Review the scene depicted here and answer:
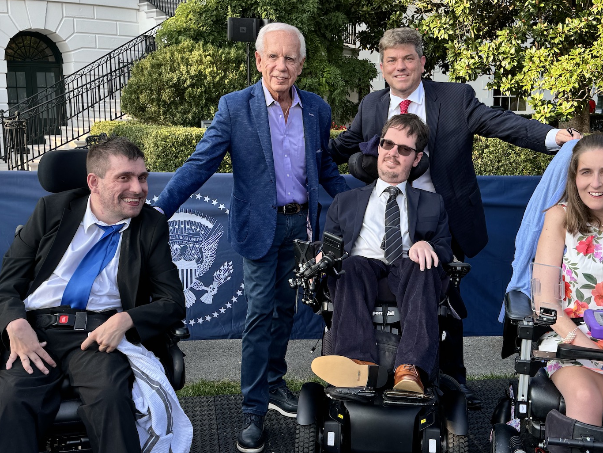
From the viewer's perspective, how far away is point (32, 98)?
17462 millimetres

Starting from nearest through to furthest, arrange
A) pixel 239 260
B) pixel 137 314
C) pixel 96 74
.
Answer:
pixel 137 314 → pixel 239 260 → pixel 96 74

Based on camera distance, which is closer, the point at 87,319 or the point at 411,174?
the point at 87,319

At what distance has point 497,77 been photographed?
34.6 ft

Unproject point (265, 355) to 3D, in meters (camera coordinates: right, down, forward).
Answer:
(-0.19, 0.69, 3.53)

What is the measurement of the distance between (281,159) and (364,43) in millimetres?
10053

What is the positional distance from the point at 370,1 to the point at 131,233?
10.9 metres

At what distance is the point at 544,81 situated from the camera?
9515mm

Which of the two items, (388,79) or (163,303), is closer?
(163,303)

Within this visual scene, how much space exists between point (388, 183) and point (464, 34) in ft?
28.1

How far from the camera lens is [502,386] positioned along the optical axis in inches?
168

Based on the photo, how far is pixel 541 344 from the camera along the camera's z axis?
2865 mm

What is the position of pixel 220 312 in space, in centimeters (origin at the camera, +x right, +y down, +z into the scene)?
(-57, 61, 472)

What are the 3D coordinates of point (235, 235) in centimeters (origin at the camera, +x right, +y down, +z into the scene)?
(-34, 5, 350)

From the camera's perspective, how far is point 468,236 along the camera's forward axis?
3.76 metres

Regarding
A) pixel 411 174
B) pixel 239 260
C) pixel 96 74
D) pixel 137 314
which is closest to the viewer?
pixel 137 314

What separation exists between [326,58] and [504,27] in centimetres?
415

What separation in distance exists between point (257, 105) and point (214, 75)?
894 cm

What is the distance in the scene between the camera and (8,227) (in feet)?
14.6

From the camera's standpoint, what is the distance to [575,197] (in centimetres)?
291

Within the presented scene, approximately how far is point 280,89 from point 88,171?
1038mm

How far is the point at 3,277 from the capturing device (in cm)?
291

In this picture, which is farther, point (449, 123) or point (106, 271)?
point (449, 123)
